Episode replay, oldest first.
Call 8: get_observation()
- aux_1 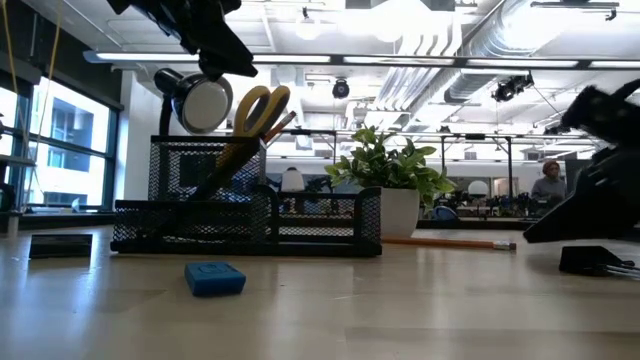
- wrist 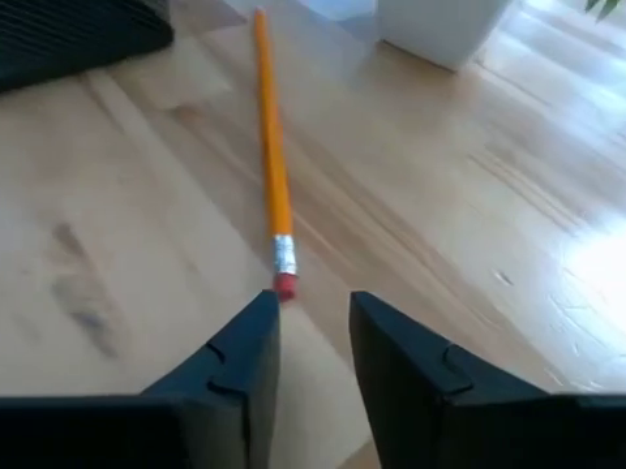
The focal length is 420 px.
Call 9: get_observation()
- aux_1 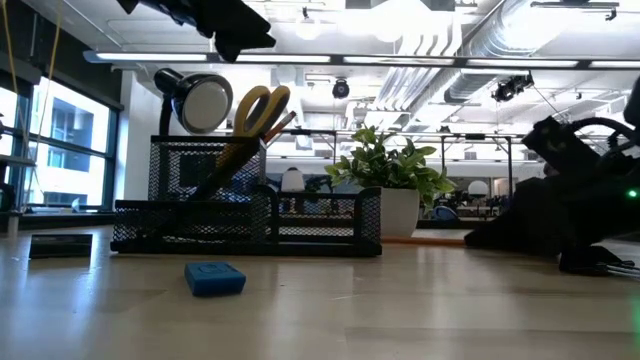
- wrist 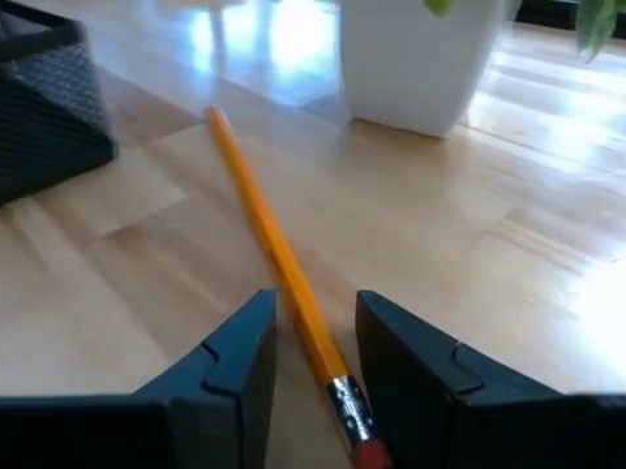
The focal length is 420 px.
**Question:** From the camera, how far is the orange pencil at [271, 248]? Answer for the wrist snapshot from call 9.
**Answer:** 5.4in

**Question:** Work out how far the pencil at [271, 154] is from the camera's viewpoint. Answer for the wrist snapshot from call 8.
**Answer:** 6.4in

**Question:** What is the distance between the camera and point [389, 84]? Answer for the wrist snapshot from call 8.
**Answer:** 8.5in

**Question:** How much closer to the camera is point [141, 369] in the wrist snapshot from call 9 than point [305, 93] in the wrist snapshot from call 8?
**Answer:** 3.8in

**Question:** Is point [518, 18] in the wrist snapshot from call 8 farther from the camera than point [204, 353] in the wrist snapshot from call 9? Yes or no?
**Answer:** Yes

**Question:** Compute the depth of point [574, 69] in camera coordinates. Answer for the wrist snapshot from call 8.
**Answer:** 10.0in

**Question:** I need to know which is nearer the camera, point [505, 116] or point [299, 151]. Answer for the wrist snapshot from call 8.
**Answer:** Point [299, 151]

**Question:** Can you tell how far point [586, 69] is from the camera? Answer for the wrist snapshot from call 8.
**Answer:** 10.1in

